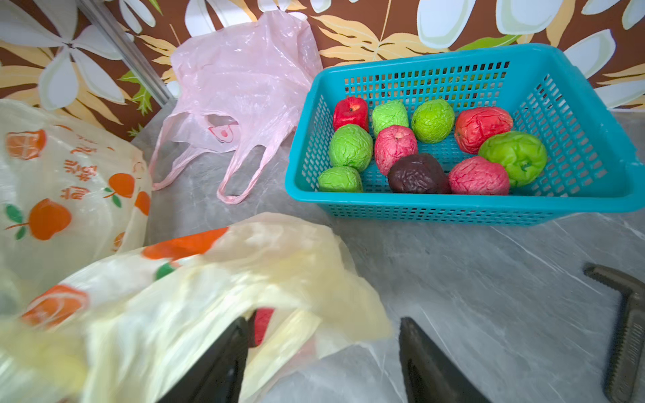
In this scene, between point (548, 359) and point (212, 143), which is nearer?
point (548, 359)

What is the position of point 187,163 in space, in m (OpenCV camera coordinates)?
(-0.301, -0.079, 0.512)

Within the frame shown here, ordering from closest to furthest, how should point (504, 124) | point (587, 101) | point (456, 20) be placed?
1. point (587, 101)
2. point (504, 124)
3. point (456, 20)

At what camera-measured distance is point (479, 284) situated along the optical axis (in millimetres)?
277

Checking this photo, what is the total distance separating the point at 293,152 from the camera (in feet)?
1.02

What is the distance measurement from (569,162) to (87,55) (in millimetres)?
958

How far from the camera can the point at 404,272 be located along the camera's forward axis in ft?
0.99

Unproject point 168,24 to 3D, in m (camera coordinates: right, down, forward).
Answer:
(-0.360, -0.388, 0.532)

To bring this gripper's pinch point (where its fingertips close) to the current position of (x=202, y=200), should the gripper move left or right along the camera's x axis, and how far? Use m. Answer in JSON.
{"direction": "left", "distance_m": 0.234}

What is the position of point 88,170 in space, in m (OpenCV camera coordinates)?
(-0.359, -0.044, 0.349)

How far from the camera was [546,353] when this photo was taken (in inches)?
9.22

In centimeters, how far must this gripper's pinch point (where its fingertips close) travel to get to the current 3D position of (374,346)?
21.2

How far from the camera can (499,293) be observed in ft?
0.88

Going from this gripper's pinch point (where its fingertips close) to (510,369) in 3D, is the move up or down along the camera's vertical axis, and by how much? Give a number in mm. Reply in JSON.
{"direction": "down", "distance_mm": 112}

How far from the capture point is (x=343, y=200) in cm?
25.4

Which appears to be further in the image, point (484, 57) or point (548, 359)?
point (484, 57)

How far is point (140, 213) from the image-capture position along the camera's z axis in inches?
15.01

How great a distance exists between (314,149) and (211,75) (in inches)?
11.07

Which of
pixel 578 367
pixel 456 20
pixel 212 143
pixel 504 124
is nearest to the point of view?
pixel 578 367

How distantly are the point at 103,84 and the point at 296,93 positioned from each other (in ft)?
1.88

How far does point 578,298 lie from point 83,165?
67.6cm

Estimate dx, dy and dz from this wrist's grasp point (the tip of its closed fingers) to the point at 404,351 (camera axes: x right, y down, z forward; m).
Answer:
(0.032, 0.004, -0.007)

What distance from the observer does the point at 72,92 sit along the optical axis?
1.773ft

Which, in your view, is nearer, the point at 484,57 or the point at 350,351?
the point at 350,351

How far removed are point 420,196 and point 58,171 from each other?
490 millimetres

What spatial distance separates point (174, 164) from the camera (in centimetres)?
49.2

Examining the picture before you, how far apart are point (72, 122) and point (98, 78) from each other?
30.1cm
